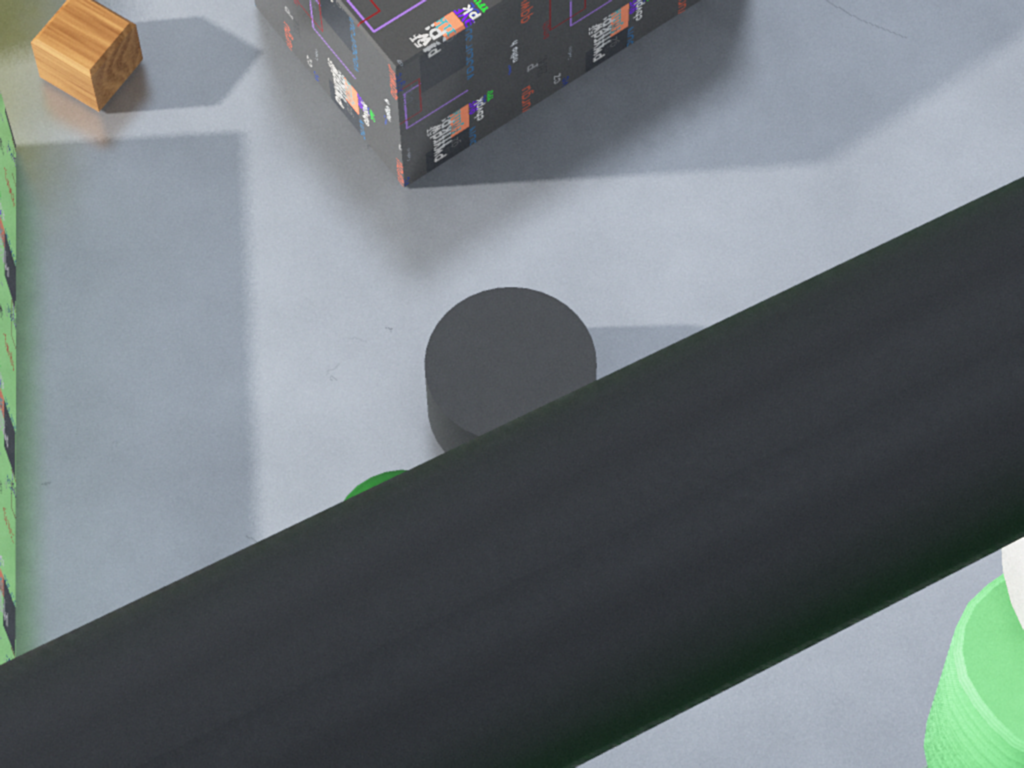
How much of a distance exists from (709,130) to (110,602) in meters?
0.224

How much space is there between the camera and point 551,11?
36.52 inches

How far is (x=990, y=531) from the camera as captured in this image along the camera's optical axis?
16.90 inches

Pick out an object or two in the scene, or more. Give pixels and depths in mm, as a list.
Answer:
- cube (87,51): 952 mm

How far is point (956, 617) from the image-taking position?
2.938 feet

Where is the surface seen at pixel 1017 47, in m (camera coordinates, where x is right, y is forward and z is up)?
(0.150, 0.975, 0.100)

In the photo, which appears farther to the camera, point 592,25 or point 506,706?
point 592,25

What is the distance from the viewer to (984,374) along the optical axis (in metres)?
0.421

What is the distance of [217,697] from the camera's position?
0.393 meters

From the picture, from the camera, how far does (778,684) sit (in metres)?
0.887

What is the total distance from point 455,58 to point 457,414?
0.100 m

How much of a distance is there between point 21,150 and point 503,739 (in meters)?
0.587

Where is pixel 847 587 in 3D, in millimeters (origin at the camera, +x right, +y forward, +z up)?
(43, 420, -26)

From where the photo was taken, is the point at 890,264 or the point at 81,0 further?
the point at 81,0

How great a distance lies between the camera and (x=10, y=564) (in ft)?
2.931

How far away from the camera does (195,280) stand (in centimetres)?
94.3

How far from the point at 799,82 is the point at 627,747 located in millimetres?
214

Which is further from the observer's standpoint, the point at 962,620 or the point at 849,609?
the point at 962,620
